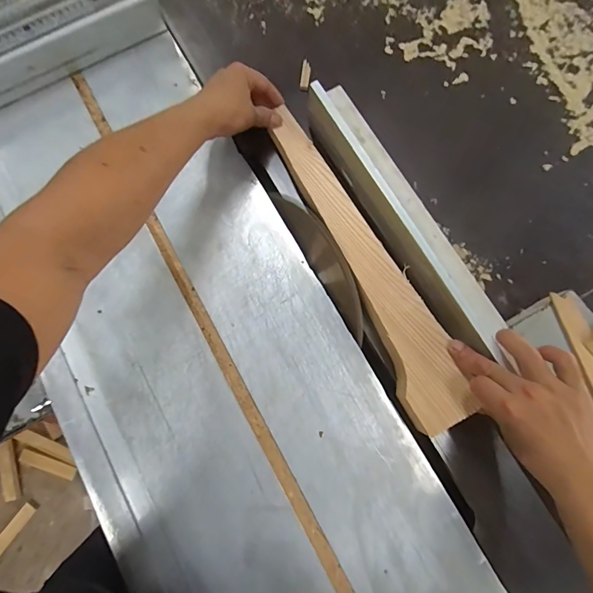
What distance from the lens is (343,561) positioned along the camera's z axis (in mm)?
423

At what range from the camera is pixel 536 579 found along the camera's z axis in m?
0.428

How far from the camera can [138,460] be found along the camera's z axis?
44.5 centimetres

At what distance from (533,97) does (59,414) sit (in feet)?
2.575

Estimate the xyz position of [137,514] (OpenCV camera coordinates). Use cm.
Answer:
(-19.1, 26.2, 43.9)

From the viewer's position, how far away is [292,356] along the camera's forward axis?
1.545 ft

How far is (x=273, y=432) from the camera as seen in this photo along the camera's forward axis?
0.454m

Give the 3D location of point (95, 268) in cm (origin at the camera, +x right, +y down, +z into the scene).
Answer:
(-17.0, -2.4, 30.8)

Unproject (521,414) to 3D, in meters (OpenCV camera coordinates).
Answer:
(0.201, 0.106, 0.327)

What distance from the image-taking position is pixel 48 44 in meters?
0.510

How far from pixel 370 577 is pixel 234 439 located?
0.719ft

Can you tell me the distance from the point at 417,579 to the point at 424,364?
0.244 m

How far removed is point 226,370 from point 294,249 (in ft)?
0.608

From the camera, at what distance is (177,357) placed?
47.1 centimetres

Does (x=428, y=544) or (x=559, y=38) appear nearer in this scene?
(x=428, y=544)

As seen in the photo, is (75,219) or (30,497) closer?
(75,219)

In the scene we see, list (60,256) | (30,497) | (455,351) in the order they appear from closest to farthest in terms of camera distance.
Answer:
(60,256) < (455,351) < (30,497)

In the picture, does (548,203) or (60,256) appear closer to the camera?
(60,256)

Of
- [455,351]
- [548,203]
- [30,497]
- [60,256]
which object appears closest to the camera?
[60,256]

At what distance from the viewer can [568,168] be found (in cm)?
51.1

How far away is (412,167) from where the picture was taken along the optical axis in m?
0.527

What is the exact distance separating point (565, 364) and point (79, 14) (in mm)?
730

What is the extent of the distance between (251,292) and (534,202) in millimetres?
409
